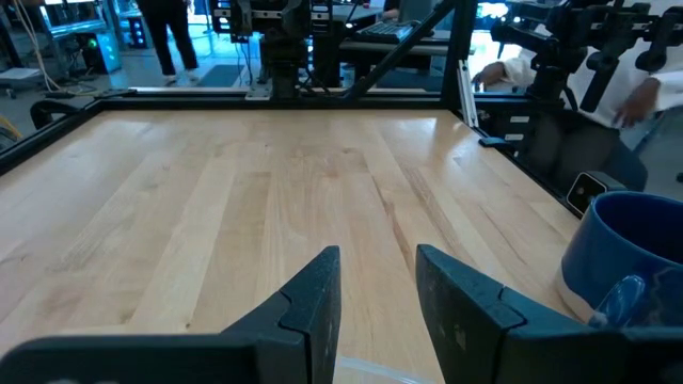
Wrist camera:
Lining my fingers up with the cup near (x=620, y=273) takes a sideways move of 7.1 inches to the right.
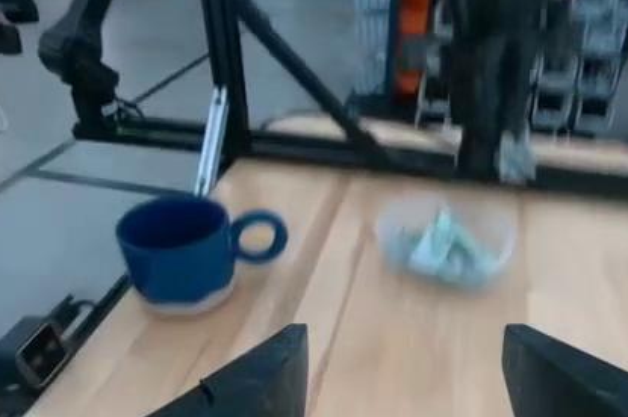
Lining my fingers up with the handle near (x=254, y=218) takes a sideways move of 4.5 inches to the left.
